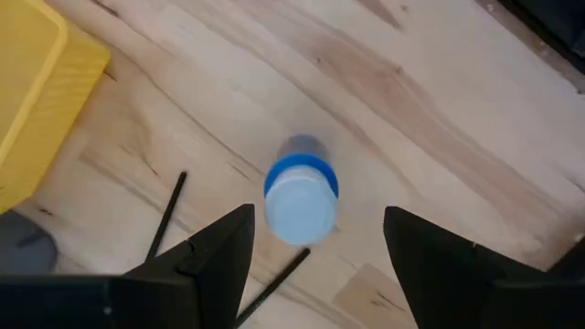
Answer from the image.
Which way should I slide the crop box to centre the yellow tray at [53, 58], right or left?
Left
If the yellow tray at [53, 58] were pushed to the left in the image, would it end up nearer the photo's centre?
No
